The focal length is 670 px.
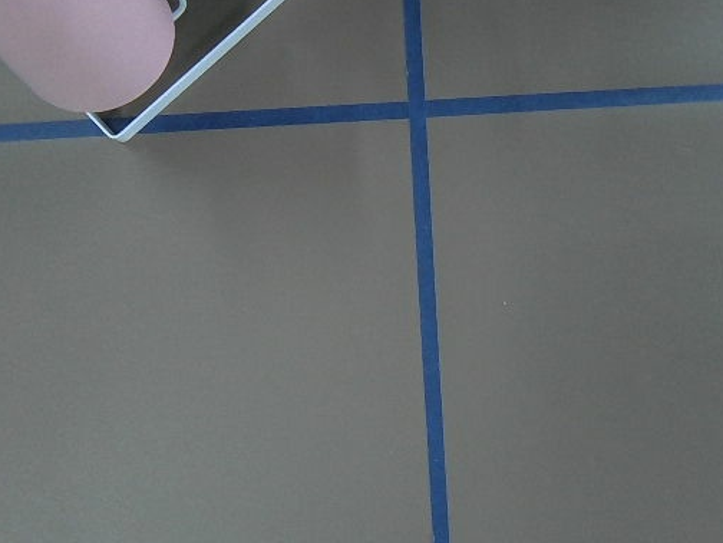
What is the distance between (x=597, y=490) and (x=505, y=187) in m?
0.188

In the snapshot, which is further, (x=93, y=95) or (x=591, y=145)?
(x=591, y=145)

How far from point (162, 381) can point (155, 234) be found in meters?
0.085

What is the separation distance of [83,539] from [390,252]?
24.8cm

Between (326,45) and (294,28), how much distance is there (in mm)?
20

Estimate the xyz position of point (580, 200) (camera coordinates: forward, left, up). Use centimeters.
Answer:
(38.5, -12.7, 4.1)

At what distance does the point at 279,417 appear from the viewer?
39.3 cm

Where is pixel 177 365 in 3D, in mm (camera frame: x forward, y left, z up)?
(392, 107, -55)

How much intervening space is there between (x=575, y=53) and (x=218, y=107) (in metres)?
0.207

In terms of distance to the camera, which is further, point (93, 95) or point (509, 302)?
point (509, 302)

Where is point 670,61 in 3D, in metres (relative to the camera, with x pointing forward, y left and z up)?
(0.380, -0.178, 0.121)

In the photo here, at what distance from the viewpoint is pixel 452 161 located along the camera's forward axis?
385 millimetres

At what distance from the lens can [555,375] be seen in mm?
391

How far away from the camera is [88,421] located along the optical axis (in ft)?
1.291

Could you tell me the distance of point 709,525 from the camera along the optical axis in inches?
15.58

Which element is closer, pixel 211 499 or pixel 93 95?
pixel 93 95

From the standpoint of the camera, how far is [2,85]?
0.383 meters

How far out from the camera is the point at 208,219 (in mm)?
387

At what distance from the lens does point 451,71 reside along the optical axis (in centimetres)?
38.1

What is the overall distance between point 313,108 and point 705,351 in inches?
10.63

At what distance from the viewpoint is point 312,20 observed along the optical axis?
0.380 meters
